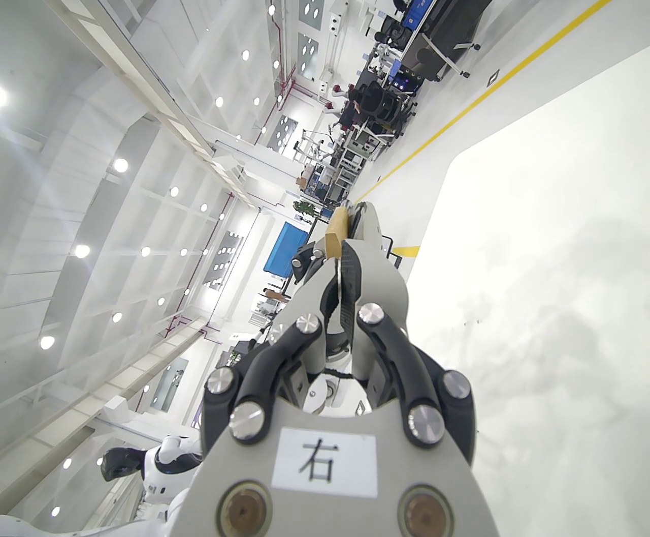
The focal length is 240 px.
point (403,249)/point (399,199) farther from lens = Point (399,199)
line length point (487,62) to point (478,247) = 9 feet
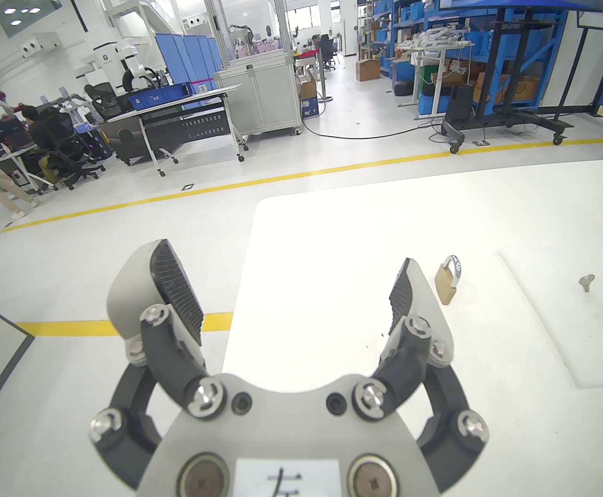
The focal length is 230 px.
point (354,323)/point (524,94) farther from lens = Point (524,94)
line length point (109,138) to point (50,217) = 4 feet
